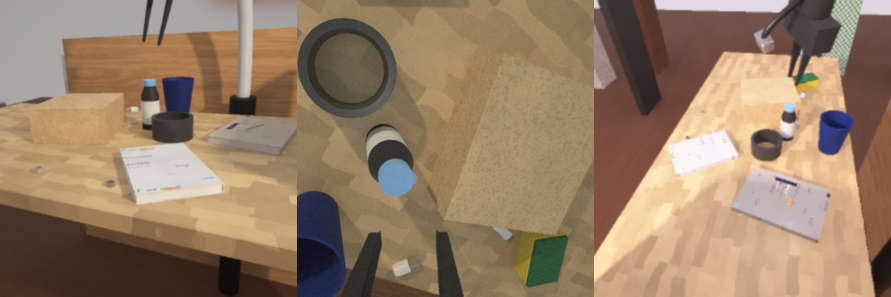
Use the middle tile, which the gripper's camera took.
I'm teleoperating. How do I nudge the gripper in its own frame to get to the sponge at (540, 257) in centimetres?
right 19.7, then down 21.1, then forward 21.0
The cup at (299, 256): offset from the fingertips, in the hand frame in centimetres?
left 13.9, then down 13.0, then forward 12.2
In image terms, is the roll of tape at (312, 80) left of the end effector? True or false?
True.
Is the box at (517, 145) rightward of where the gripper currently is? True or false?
True.
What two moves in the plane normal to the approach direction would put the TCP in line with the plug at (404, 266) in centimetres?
left 2.0, then down 20.4
